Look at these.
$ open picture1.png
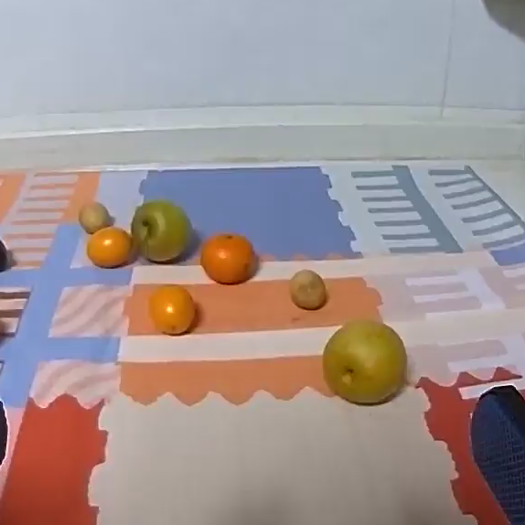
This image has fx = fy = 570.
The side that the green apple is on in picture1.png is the right.
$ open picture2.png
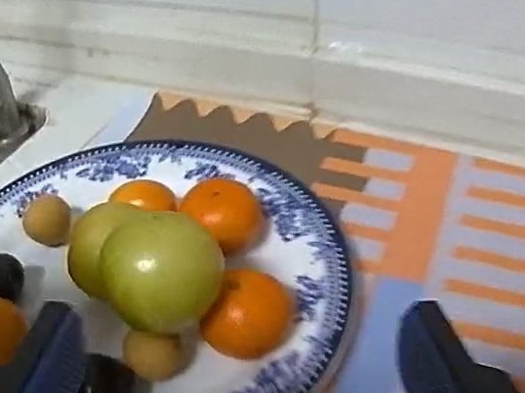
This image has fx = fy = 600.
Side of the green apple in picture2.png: left.
